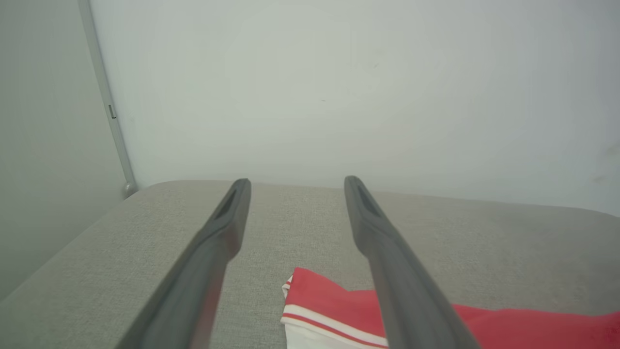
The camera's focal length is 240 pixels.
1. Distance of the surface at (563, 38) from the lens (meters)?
0.519 metres
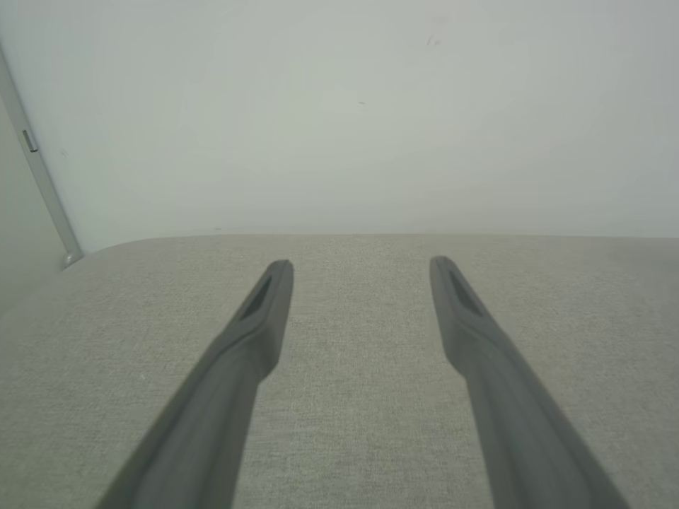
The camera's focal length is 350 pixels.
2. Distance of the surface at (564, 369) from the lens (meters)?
0.252 metres
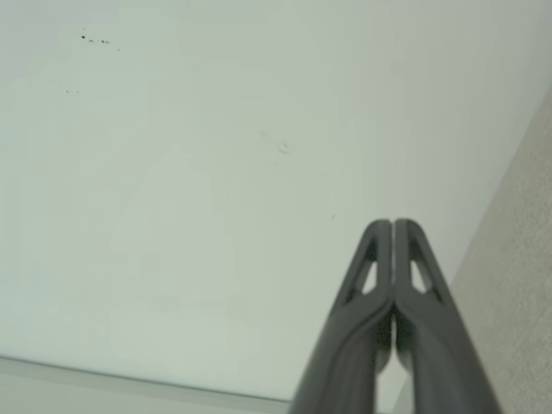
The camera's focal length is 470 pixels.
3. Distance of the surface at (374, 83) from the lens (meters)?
0.569 metres
